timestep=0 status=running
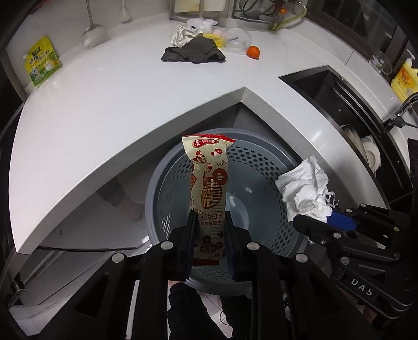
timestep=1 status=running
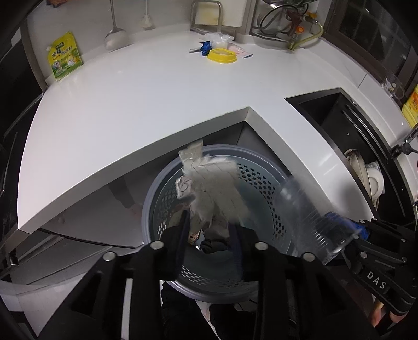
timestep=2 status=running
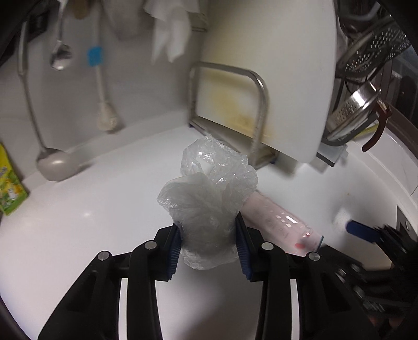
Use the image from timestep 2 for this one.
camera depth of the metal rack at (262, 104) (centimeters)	18.8
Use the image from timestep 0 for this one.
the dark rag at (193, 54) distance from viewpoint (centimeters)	23.7
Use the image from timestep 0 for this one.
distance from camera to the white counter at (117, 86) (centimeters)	20.8
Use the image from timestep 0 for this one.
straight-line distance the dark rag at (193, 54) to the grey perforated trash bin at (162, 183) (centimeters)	24.3
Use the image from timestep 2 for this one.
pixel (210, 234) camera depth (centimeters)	10.6
